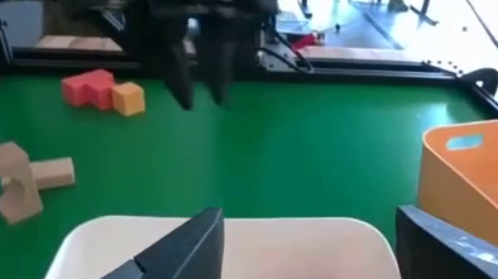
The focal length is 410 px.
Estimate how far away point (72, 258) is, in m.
0.238
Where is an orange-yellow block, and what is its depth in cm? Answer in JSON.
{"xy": [128, 94], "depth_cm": 50.8}
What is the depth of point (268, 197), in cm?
40.6
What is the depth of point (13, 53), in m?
0.597
